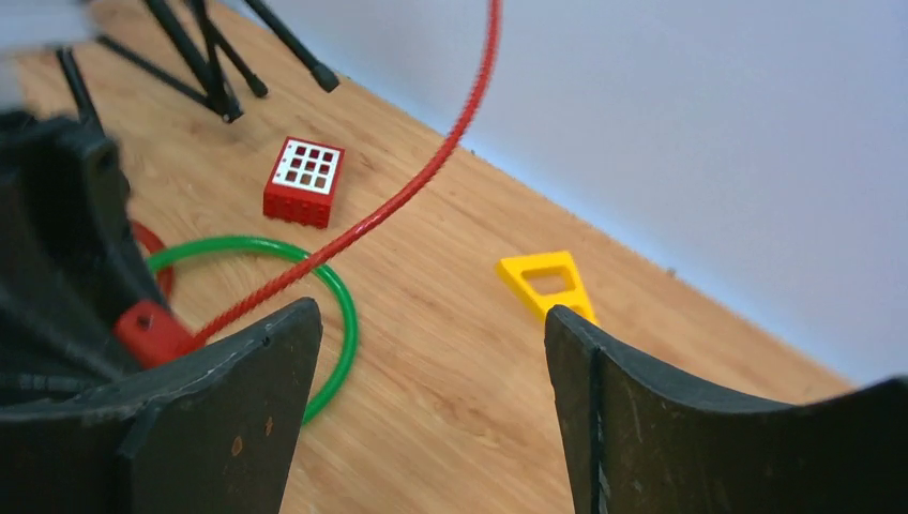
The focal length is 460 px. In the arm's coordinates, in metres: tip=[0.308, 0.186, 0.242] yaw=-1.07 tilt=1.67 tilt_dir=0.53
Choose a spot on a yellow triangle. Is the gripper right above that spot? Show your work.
Yellow triangle: at (521, 268)
Spot straight below the gripper: below the image
Gap right in the image: about 0.145 m
Gap up in the image: about 0.244 m
Image right, in the arm's axes = (cos(yaw), sin(yaw)) = (cos(-1.07), sin(-1.07)) = (0.480, -0.877)
Image up, in the arm's axes = (-sin(yaw), cos(yaw)) = (0.877, 0.480)
Move = gap right * image right + gap up * image up = 0.145 * (0.480, -0.877) + 0.244 * (0.877, 0.480) = (0.284, -0.010) m
Target = tip + move = (0.308, 0.186) + (0.284, -0.010) = (0.592, 0.176) m
Distance to move = sqrt(0.284^2 + (-0.010)^2) = 0.284 m
Lined up (within 0.02 m)? 0.284 >= 0.02, so no
